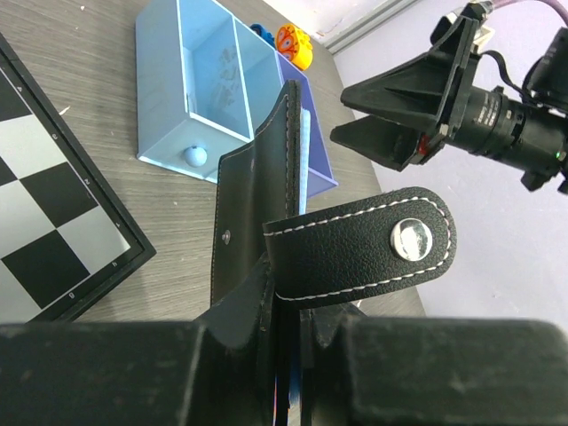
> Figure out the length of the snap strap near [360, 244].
Approximately 3.9 centimetres.
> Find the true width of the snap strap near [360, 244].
Approximately 2.0 centimetres.
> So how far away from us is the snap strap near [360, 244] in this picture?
It's about 8.0 centimetres away.
